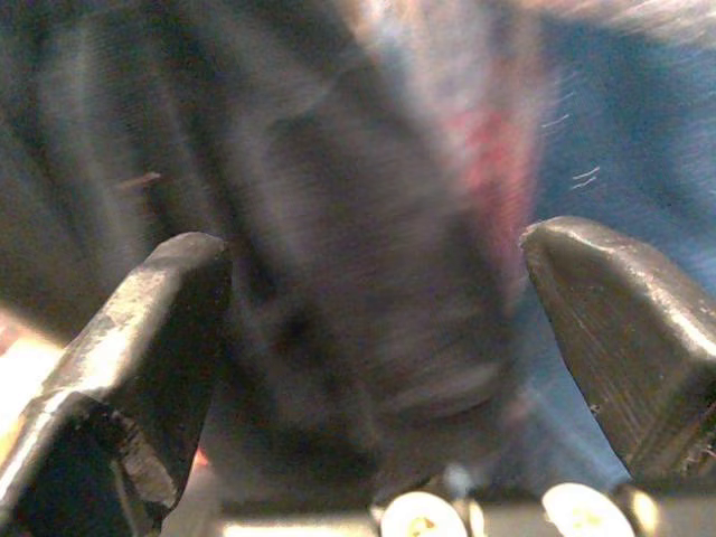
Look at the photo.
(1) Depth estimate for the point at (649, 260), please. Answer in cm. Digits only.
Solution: 7.1
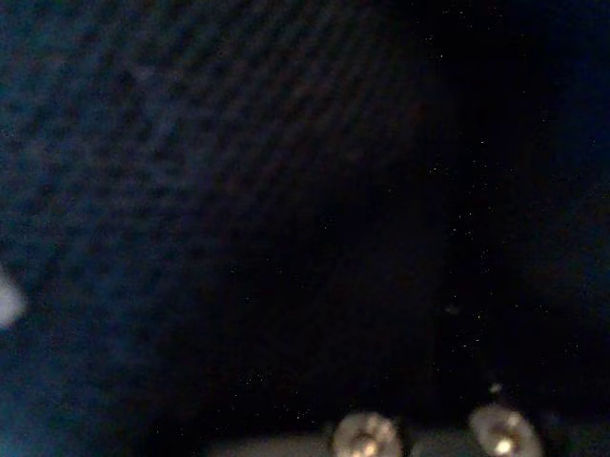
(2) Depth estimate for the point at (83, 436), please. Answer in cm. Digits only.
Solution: 6.3
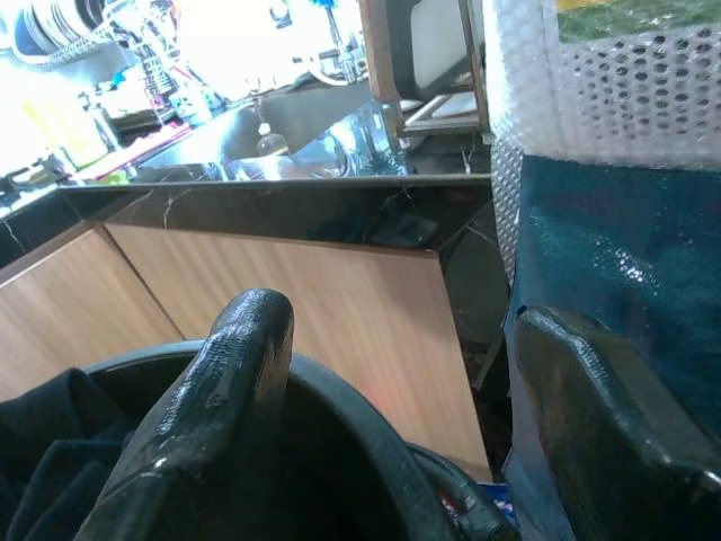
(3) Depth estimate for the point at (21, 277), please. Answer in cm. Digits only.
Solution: 108.1
